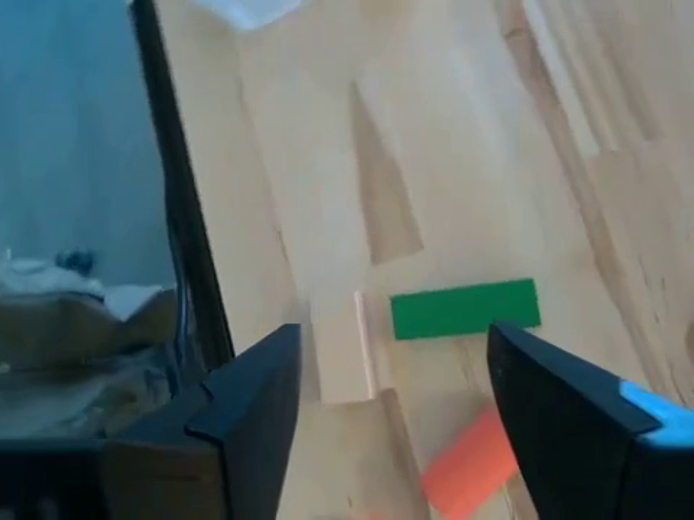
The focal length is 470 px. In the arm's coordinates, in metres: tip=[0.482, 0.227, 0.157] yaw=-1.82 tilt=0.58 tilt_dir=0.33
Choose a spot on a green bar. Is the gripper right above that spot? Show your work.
Green bar: pixel (464, 309)
Where the gripper would land: (471, 327)
Offset right in the image ≈ -0.003 m
Offset up in the image ≈ 0.009 m
Image right, in the arm's axes = (cos(yaw), sin(yaw)) = (cos(-1.82), sin(-1.82)) = (-0.247, -0.969)
Image up, in the arm's axes = (-sin(yaw), cos(yaw)) = (0.969, -0.247)
Move = offset right × image right + offset up × image up = -0.003 × (-0.247, -0.969) + 0.009 × (0.969, -0.247) = (0.009, 0.001) m
Target = tip + move = (0.482, 0.227) + (0.009, 0.001) = (0.491, 0.228) m
Distance to move = √(0.009² + 0.001²) = 0.009 m
Lined up (within 0.02 m)? 0.009 < 0.02, so yes
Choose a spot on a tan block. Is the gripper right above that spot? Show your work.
Tan block: pixel (343, 347)
Where the gripper would land: (471, 327)
Offset right in the image ≈ -0.071 m
Offset up in the image ≈ -0.012 m
Image right, in the arm's axes = (cos(yaw), sin(yaw)) = (cos(-1.82), sin(-1.82)) = (-0.247, -0.969)
Image up, in the arm's axes = (-sin(yaw), cos(yaw)) = (0.969, -0.247)
Move = offset right × image right + offset up × image up = -0.071 × (-0.247, -0.969) + (-0.012) × (0.969, -0.247) = (0.006, 0.072) m
Target = tip + move = (0.482, 0.227) + (0.006, 0.072) = (0.488, 0.299) m
Distance to move = √(0.006² + 0.072²) = 0.072 m
Lined up (within 0.02 m)? 0.072 ≥ 0.02, so no
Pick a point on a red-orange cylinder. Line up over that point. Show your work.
Red-orange cylinder: pixel (472, 461)
Where the gripper would land: (471, 327)
Offset right in the image ≈ -0.001 m
Offset up in the image ≈ -0.064 m
Image right, in the arm's axes = (cos(yaw), sin(yaw)) = (cos(-1.82), sin(-1.82)) = (-0.247, -0.969)
Image up, in the arm's axes = (-sin(yaw), cos(yaw)) = (0.969, -0.247)
Move = offset right × image right + offset up × image up = -0.001 × (-0.247, -0.969) + (-0.064) × (0.969, -0.247) = (-0.062, 0.017) m
Target = tip + move = (0.482, 0.227) + (-0.062, 0.017) = (0.420, 0.244) m
Distance to move = √((-0.062)² + 0.017²) = 0.064 m
Lined up before moving (within 0.02 m)? 0.064 ≥ 0.02, so no
